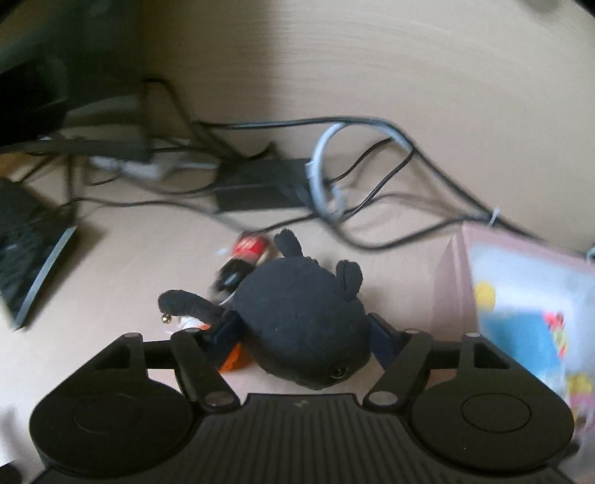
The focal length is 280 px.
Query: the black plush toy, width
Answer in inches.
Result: Width-wise, the black plush toy comes in at 2.5 inches.
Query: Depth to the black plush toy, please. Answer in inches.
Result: The camera is separated from the black plush toy by 4.3 inches.
